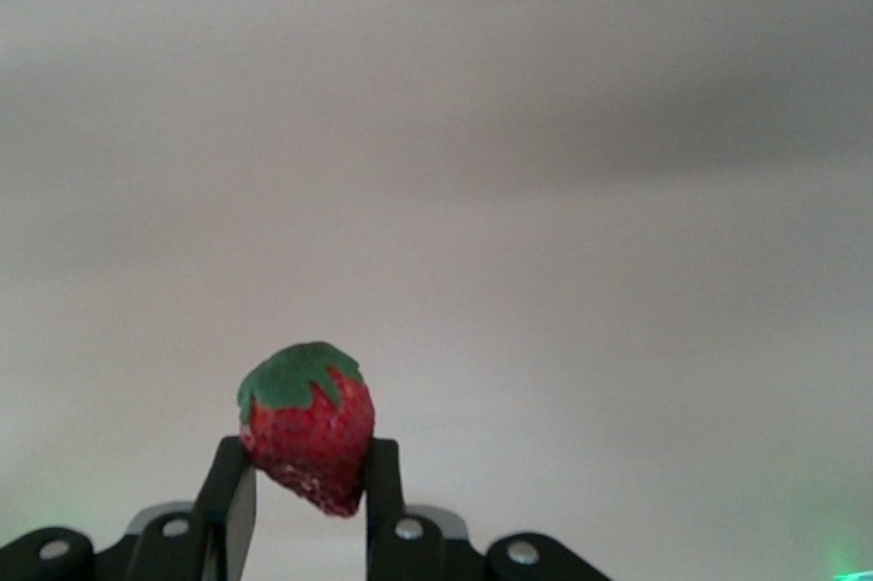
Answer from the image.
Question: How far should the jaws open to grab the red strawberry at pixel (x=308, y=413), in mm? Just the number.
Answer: 29

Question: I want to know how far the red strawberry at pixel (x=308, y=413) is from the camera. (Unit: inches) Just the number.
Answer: 5.5

